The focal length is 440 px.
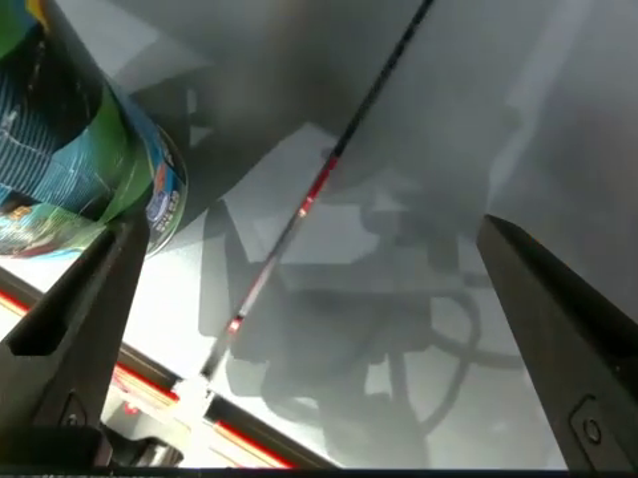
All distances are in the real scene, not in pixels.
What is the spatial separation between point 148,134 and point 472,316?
15.4 cm

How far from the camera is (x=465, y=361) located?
0.19 m

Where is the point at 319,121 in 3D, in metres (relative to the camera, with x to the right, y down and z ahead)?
(0.000, -0.055, 0.204)

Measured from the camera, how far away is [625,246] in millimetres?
215

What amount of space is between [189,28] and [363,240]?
13.1cm

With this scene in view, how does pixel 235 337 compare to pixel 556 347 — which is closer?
pixel 556 347

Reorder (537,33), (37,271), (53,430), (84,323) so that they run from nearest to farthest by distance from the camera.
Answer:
(53,430) < (84,323) < (37,271) < (537,33)

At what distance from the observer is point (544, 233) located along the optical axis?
8.27 inches

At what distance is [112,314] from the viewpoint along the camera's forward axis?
9.2cm

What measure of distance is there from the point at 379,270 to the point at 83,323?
13.8cm

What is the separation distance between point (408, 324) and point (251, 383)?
0.237 ft

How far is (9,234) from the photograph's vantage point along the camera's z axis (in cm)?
8.5

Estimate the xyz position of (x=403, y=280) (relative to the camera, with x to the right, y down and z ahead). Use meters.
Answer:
(0.037, 0.019, 0.197)

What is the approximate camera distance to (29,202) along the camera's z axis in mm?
82

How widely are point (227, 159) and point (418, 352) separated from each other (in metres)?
0.12

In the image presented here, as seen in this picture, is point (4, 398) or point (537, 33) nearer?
point (4, 398)

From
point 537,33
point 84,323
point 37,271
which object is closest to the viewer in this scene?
point 84,323

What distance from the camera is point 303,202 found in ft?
0.65

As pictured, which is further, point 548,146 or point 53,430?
point 548,146

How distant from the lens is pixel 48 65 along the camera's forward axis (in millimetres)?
73

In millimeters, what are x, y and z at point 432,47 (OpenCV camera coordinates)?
(56, -95, 219)

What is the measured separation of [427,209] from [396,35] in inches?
3.49

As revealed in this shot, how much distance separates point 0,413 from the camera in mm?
59
